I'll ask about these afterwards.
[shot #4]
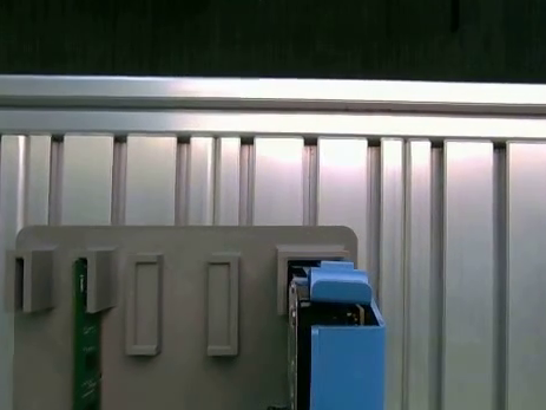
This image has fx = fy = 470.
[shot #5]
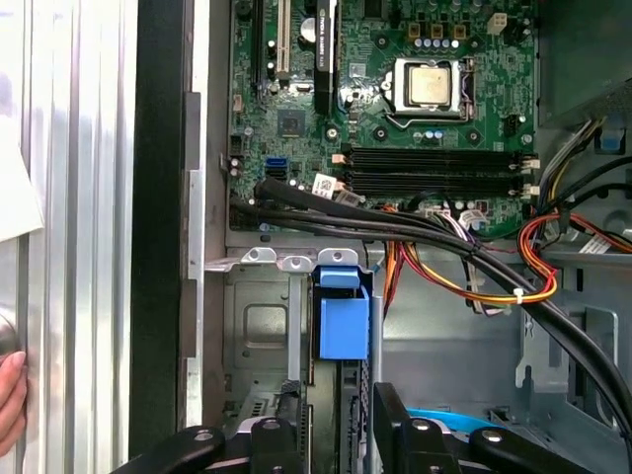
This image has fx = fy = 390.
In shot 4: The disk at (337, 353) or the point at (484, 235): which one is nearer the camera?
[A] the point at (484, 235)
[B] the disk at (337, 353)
B
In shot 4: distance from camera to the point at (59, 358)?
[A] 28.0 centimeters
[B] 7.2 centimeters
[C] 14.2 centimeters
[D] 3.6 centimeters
A
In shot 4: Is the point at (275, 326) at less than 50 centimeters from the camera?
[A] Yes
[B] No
A
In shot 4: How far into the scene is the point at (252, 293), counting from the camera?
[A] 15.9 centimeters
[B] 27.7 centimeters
B
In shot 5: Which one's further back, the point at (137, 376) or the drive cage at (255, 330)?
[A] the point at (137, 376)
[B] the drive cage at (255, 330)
B
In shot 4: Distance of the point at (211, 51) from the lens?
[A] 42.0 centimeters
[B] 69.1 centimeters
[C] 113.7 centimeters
C
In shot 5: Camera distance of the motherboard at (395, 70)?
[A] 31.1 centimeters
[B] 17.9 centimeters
A
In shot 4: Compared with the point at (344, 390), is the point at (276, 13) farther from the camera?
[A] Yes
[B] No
A
